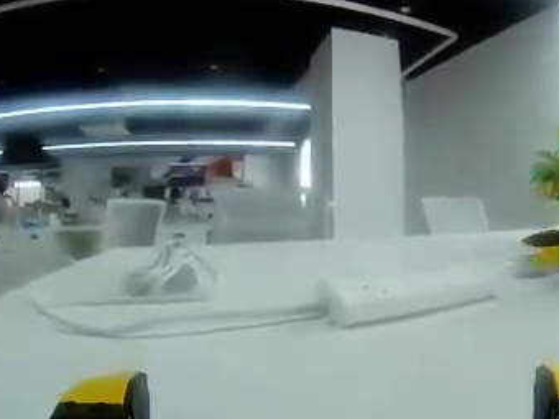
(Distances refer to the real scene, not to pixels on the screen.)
Input: how far between the point at column 168, row 332 and the point at column 240, row 275
Roughly is fine. Reply in plain English.
Output: I get 22cm.
Input: Find the distance between the point at column 383, row 332 and the point at column 191, row 362. Roughly is fine. Reply in plain English.
Output: The distance is about 15cm.
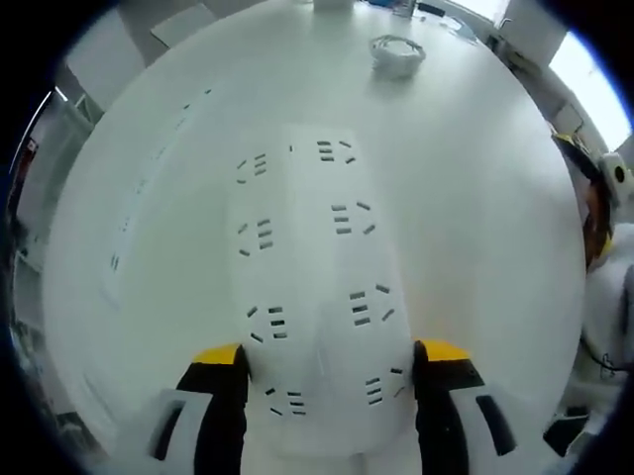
Input: how far between the point at column 277, row 230 and the point at column 330, row 288
Roughly is fine. Reply in plain English.
Output: I get 4cm.
Input: Find the distance between the point at column 383, row 336 and the point at column 243, row 244. Roughly is fine. Reply in plain English.
Output: The distance is about 9cm.
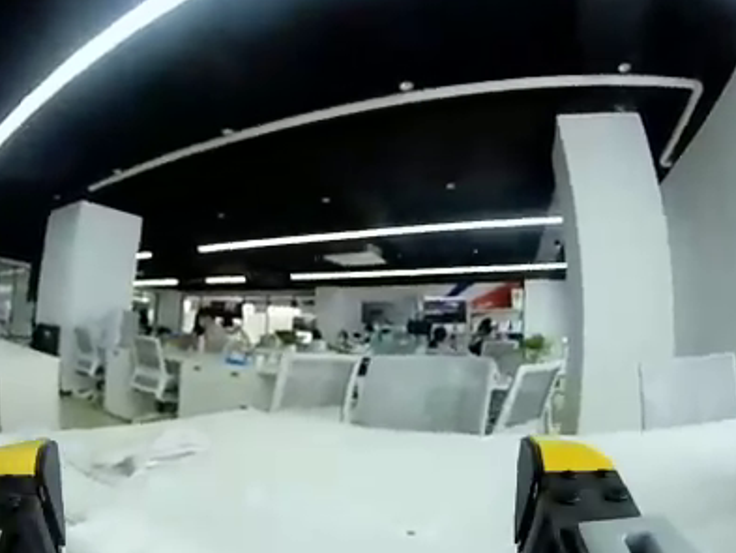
Input: how far between the point at column 79, row 154 and the point at column 190, row 373
Roughly is fine. Reply in plain English.
Output: I get 258cm.
Input: Find the distance between the point at column 482, row 552 and the point at column 145, row 499. Roughly is fine. Reply in plain English.
Output: The distance is about 44cm.
